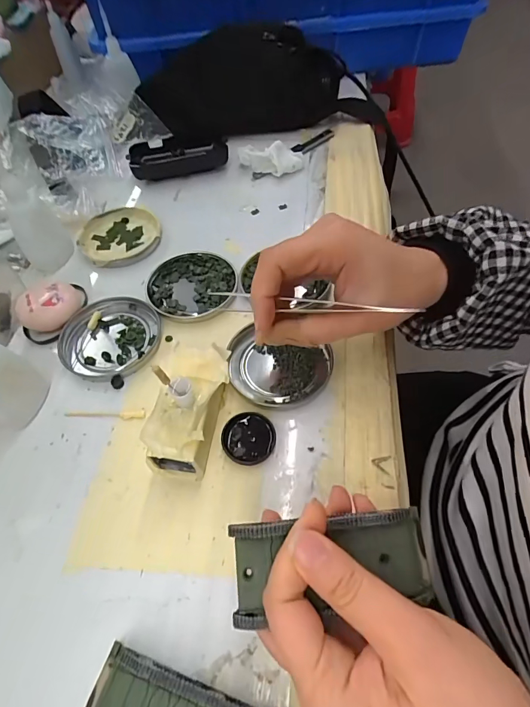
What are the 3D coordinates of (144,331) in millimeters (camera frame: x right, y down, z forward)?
(-100, -18, 322)

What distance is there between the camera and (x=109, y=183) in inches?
17.26

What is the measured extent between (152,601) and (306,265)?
0.21 meters

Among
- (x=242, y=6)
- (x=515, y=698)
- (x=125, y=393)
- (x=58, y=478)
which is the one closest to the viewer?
(x=515, y=698)

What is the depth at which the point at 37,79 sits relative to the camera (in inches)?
23.14

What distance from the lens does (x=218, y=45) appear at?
1.532 ft

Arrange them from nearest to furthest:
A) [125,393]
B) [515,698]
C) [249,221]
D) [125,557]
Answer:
[515,698] → [125,557] → [125,393] → [249,221]

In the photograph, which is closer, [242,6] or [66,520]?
[66,520]

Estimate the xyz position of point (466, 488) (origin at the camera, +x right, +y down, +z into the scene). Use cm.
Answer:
(14.9, 10.0, 28.7)

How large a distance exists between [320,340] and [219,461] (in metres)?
0.10

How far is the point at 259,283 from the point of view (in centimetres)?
22.1

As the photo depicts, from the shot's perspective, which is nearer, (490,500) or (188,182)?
(490,500)

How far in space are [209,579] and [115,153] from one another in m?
0.47

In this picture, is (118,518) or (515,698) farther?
(118,518)

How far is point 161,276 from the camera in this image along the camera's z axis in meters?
0.36

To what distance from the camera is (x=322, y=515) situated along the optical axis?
178mm

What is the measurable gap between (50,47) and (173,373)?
63.1cm

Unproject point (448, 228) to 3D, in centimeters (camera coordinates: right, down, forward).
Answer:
(12.2, -8.3, 25.8)

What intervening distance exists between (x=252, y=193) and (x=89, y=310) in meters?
0.21

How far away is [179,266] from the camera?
0.36m

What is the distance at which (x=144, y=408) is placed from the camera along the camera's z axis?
0.28 metres

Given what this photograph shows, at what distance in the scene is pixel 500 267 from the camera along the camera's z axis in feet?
0.76

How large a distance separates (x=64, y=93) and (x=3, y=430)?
1.997 ft
